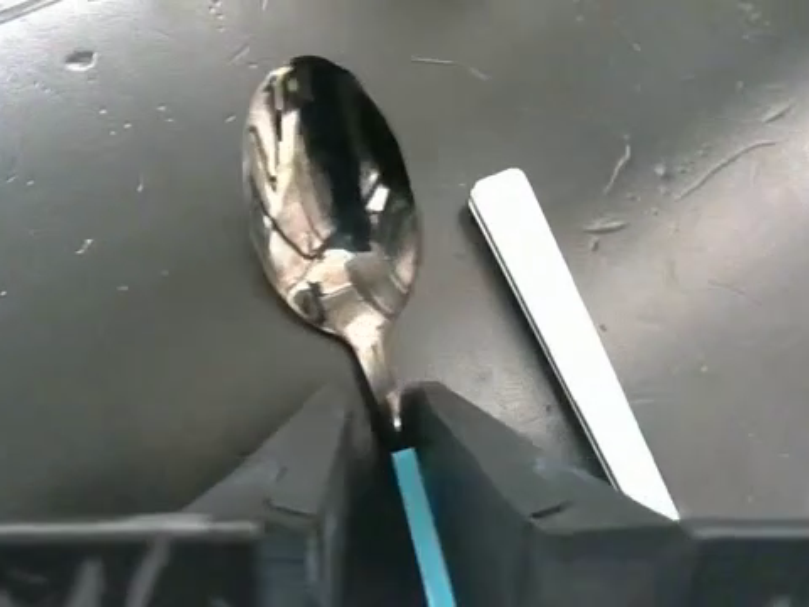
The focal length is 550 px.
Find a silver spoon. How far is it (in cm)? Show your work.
Location: (336, 226)
Edges: (261, 259), (418, 233)
Span in pixels = √((418 − 261)² + (259 − 233)²) = 159 px
Real span ≈ 3.0 cm
Distance from the camera = focal length × real span / span in pixels = 550 × 3.0 / 159 = 10.4 cm
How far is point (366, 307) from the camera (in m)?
0.10
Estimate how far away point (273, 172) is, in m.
0.10
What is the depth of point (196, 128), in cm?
11.2
